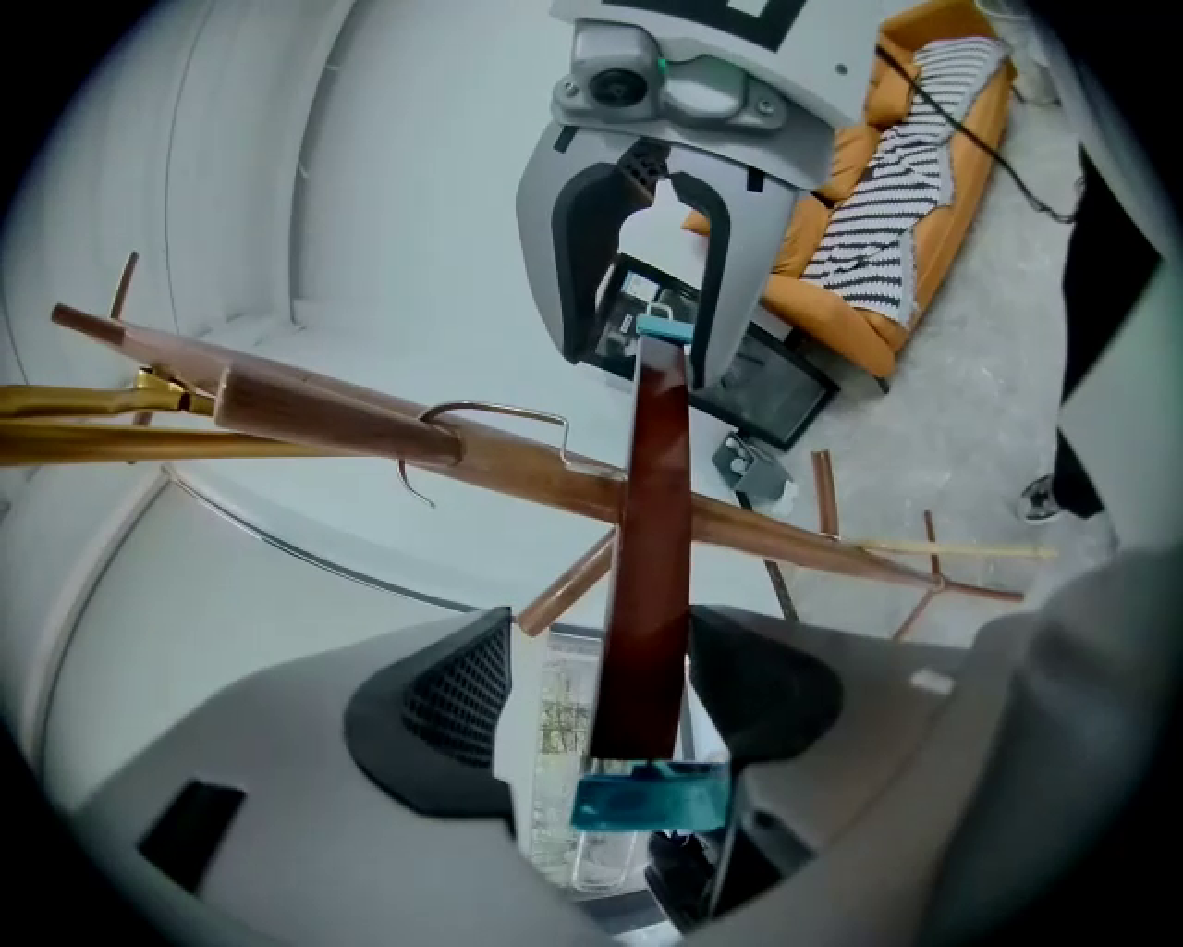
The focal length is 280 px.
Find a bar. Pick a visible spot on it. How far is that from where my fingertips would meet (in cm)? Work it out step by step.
Where the fingertips would meet: at (613, 601), depth ≈ 11.0 cm
Bar: at (647, 555), depth ≈ 10.4 cm
Forward = object depth − fingertip depth = 10.4 − 11.0 = -0.6 cm
Right of the fingertips ≈ 1.3 cm
Down from the fingertips ≈ -2.1 cm
Total distance = √(forward² + right² + down²) = √((-0.6)² + 1.3² + (-2.1)²) = 2.5 cm
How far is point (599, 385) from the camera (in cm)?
138.5
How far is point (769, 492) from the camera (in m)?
1.153
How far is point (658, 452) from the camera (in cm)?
12.2
